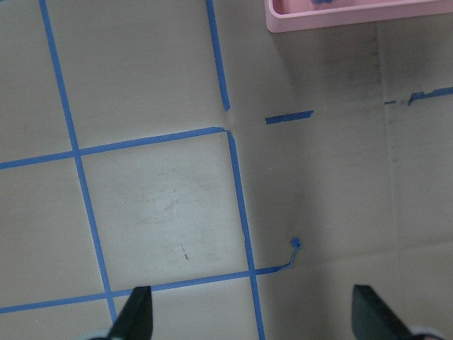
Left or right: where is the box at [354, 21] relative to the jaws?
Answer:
right
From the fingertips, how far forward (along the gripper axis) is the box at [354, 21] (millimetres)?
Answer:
315
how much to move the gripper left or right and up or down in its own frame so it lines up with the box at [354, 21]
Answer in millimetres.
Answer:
right by 162 / up by 232
